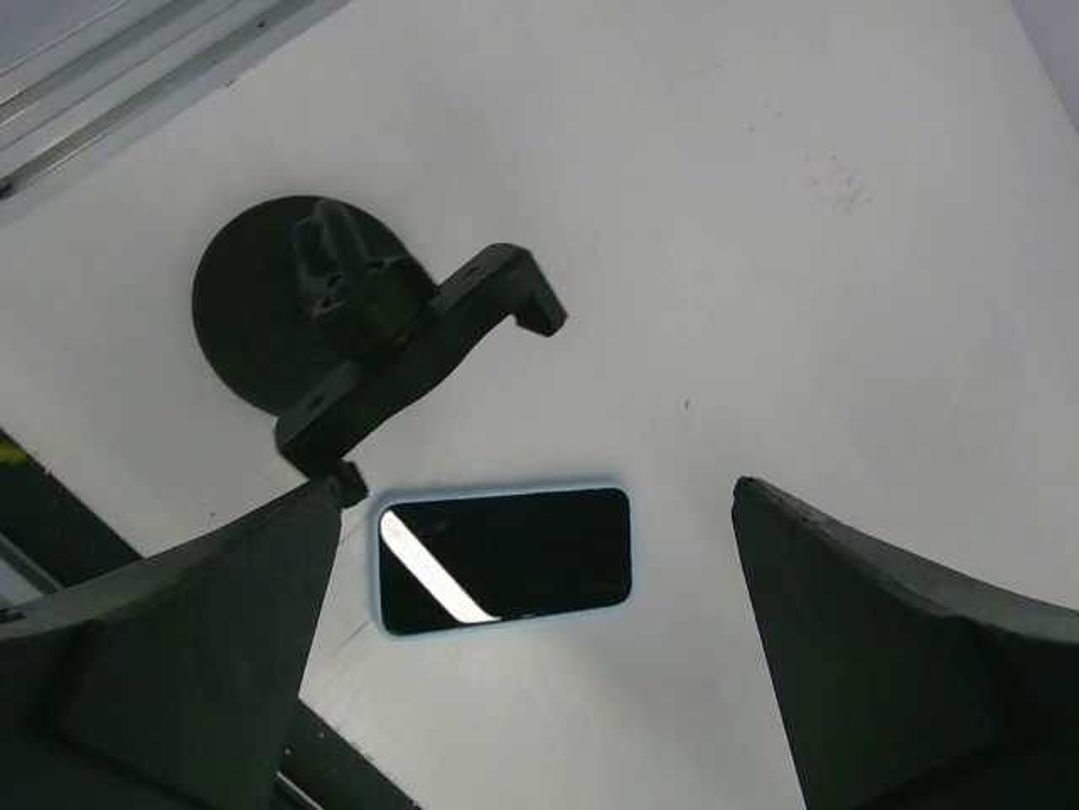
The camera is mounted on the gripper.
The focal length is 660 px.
Confirm or deny: the phone is wider than 0.1 m.
a: Yes b: No
Answer:
b: No
what length is the phone
a: 0.146 m b: 0.208 m c: 0.073 m d: 0.103 m
Answer:
a: 0.146 m
